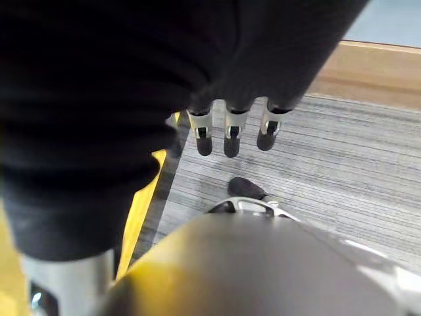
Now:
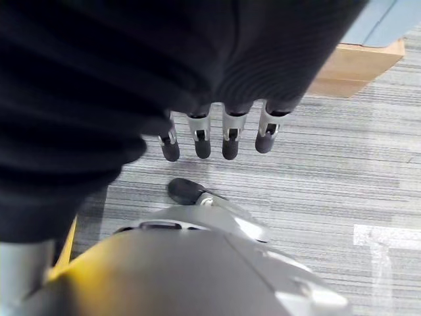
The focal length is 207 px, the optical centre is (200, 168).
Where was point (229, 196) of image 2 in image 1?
[289, 206]
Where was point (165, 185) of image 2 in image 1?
[226, 182]
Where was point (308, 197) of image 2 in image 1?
[386, 226]
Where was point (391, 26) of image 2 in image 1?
out of view
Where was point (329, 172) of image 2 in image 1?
[417, 202]
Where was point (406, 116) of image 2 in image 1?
out of view
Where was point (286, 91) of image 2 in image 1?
on the gripper
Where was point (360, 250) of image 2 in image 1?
out of view
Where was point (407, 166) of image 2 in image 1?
out of view
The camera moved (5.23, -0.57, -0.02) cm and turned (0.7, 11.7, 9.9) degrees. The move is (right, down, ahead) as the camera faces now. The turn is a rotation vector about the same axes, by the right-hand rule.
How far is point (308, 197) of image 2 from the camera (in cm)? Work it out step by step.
Match in image 1: (386, 226)
Lens distortion: small
With the camera's turn undone = (386, 226) rotated by (-0.7, -11.7, -9.9) degrees = (327, 195)
Disparity in x = 327 - 308 = 19 px
Pixels from centre = 327 - 200 = 127 px
Depth = (focal length · move right - pixels from centre · move ahead) / disparity = (207 · 5.23 - 127 · (-0.02)) / 19 = (1082.61 - (-2.54)) / 19 = 1085.15 / 19 = 57.1 cm
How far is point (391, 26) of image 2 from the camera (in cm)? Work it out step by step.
Match in image 1: out of view, so can't triangulate
Estimated depth ≈ 37.2 cm
